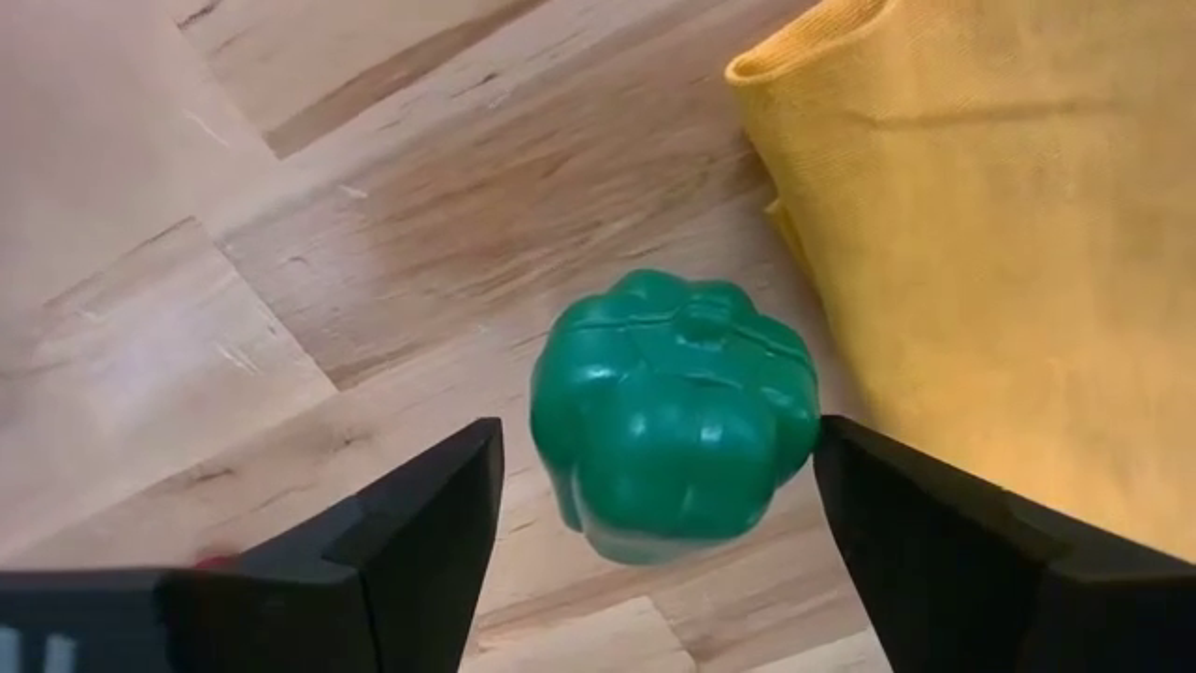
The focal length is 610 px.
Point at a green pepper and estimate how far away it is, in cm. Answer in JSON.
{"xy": [675, 406], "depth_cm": 8.4}
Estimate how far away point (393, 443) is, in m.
0.137
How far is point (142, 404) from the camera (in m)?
0.132
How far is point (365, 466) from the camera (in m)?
0.140
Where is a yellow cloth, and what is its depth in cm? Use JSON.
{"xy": [972, 243], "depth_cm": 10.2}
